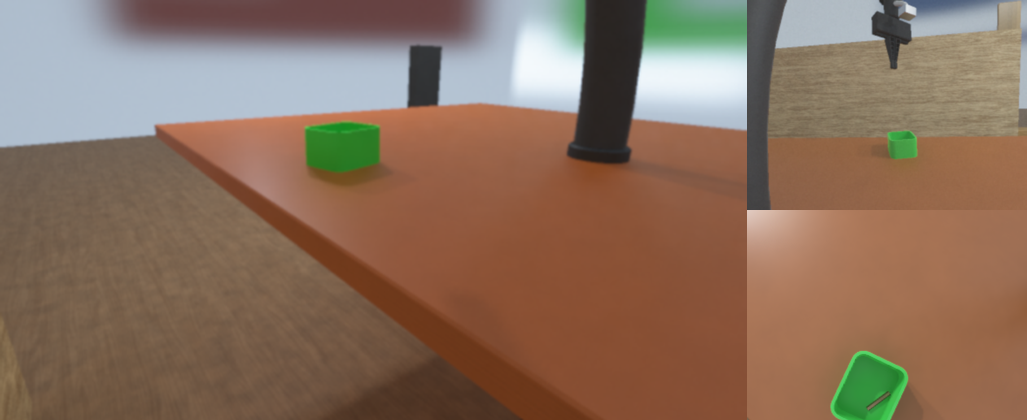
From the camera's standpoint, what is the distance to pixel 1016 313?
1.369ft

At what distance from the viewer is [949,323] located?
0.399 m

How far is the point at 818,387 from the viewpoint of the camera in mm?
356

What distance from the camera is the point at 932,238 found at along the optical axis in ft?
1.398

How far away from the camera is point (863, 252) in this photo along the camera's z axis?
40.7 cm

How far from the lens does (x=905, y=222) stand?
42.7cm

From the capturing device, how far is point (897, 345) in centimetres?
38.2

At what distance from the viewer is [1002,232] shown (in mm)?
450

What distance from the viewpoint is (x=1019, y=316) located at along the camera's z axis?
16.41 inches
